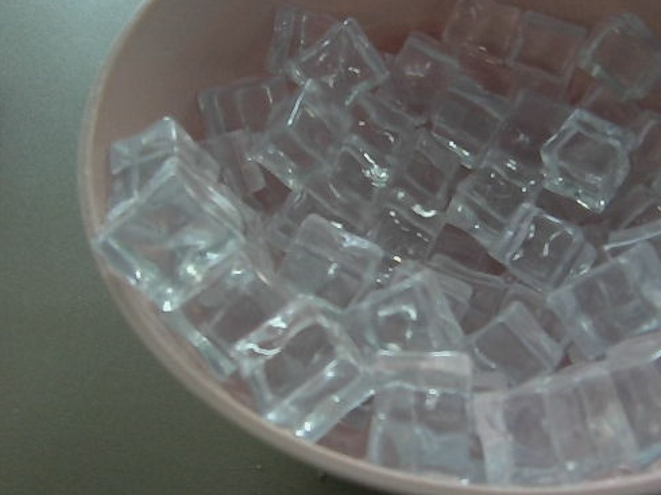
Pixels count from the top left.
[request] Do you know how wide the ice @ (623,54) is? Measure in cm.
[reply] 2.8 cm.
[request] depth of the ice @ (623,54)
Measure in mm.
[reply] 211 mm.
